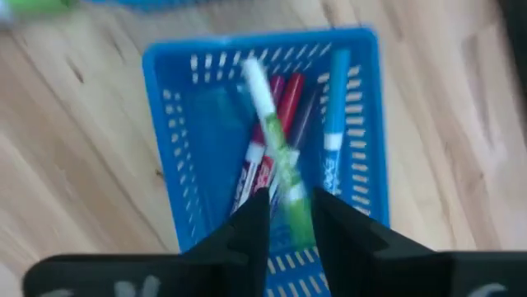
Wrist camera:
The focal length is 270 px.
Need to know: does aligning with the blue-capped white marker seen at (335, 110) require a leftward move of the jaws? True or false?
False.

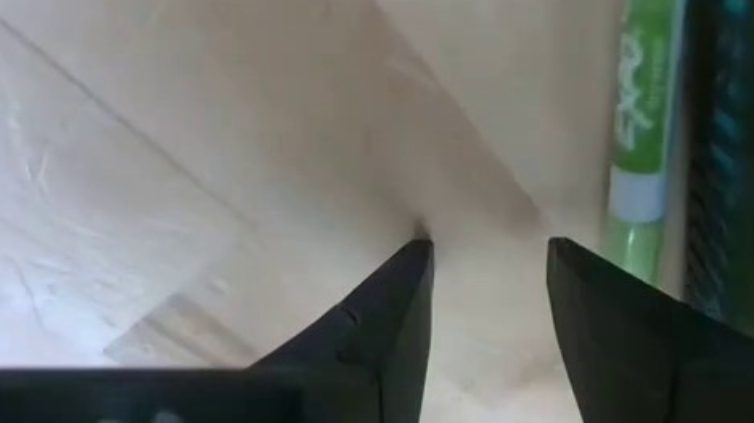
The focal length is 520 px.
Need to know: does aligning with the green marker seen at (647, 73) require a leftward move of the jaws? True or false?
False.

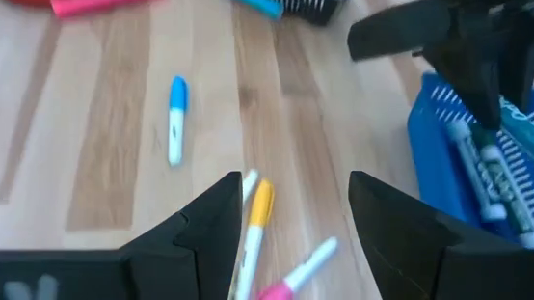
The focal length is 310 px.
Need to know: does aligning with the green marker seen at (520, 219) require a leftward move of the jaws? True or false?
False.

